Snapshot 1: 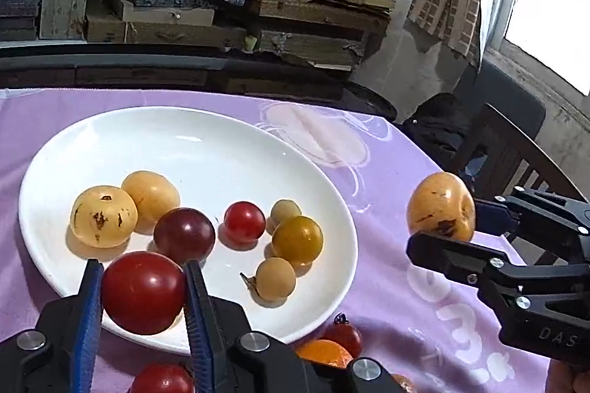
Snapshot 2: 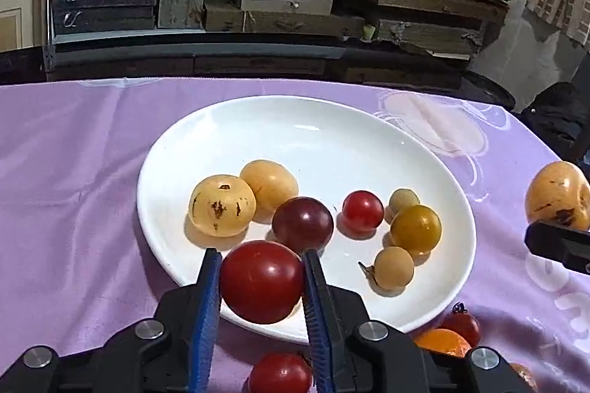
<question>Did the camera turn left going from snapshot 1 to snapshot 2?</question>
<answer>Yes.</answer>
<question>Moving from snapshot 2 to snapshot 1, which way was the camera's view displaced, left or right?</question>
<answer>Right.</answer>
